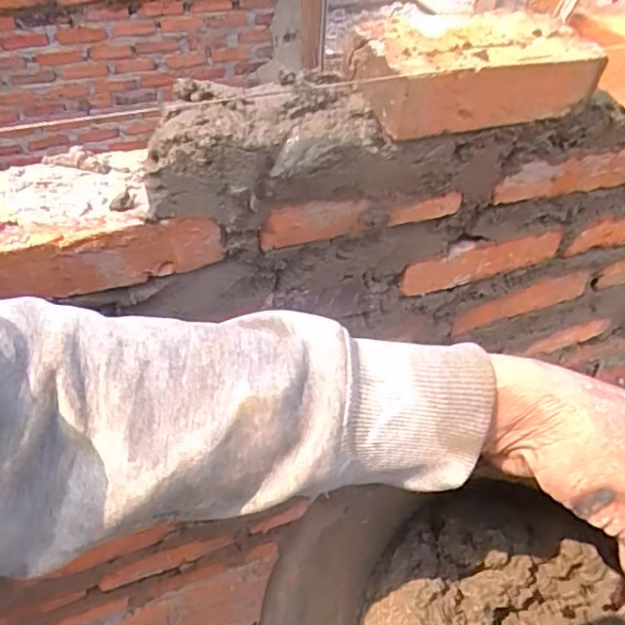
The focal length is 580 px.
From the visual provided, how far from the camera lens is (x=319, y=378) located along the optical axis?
24.3 centimetres

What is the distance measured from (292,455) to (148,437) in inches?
2.39

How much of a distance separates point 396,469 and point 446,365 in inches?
2.14

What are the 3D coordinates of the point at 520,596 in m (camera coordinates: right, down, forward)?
(0.152, 0.208, 0.432)

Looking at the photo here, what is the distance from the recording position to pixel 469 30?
369 millimetres

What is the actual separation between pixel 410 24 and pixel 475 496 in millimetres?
343

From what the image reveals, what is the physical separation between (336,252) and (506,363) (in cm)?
16.4

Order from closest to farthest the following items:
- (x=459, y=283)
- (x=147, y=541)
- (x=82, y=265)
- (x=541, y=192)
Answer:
(x=82, y=265) → (x=541, y=192) → (x=459, y=283) → (x=147, y=541)

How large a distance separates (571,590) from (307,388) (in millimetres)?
327

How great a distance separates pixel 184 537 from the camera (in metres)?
0.605

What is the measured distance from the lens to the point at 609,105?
0.403 meters

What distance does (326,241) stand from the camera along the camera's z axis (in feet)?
1.264

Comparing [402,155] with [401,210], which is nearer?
[402,155]

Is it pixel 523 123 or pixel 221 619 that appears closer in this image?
pixel 523 123

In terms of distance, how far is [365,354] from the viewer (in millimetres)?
259

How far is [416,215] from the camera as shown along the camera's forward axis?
0.402 m

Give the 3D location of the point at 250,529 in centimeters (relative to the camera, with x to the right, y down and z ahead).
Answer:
(-7.0, 24.6, 65.7)

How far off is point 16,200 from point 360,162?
0.203 m

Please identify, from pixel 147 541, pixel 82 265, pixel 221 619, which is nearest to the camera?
pixel 82 265

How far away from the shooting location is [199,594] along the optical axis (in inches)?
29.41

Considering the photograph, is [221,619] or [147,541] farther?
[221,619]

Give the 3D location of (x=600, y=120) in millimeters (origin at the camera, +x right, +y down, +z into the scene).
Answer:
(202, -135, 409)

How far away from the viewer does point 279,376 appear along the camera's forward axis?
24.1 centimetres
